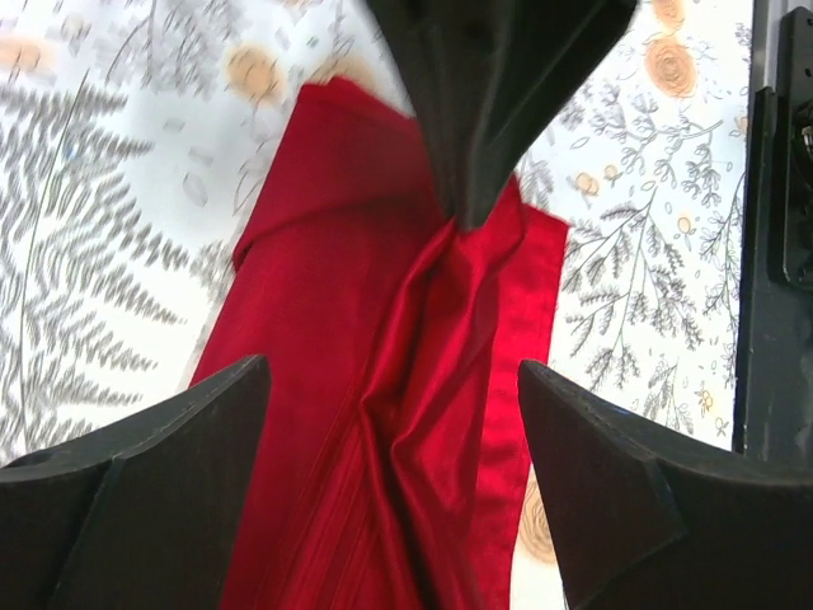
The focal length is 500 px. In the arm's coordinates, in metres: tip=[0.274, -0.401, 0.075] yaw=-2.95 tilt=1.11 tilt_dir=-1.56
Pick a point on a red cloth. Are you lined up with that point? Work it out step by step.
Red cloth: pixel (394, 320)
Going straight down, the gripper lands at: (350, 379)
Error right in the image ≈ 0.015 m
Error up in the image ≈ 0.023 m
Image right, in the arm's axes = (cos(yaw), sin(yaw)) = (cos(-2.95), sin(-2.95)) = (-0.982, -0.190)
Image up, in the arm's axes = (-sin(yaw), cos(yaw)) = (0.190, -0.982)
Move = error right × image right + error up × image up = 0.015 × (-0.982, -0.190) + 0.023 × (0.190, -0.982) = (-0.010, -0.025) m
New position = tip + move = (0.274, -0.401) + (-0.010, -0.025) = (0.264, -0.426) m
Length of the move = √((-0.010)² + (-0.025)²) = 0.027 m
Lined up (within 0.02 m)? 0.027 ≥ 0.02, so no
